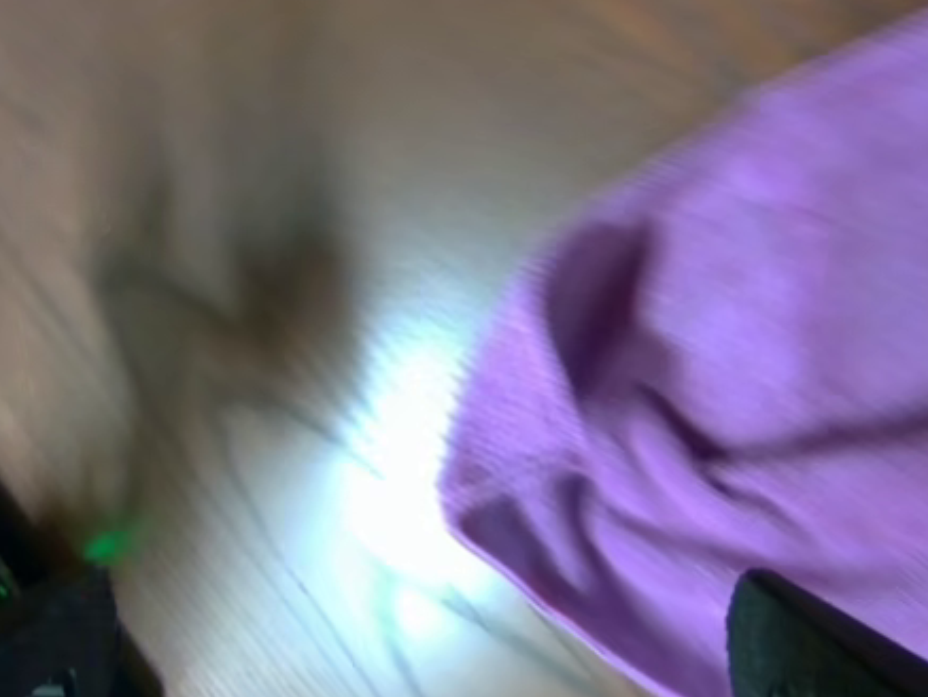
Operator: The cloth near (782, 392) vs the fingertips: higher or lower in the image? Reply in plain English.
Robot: In the image, the cloth near (782, 392) appears higher than the fingertips.
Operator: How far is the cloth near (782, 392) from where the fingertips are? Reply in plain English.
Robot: I'd put it at 167 millimeters.
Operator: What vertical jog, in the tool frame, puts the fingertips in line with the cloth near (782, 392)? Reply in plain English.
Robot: Shift 25 millimeters down.
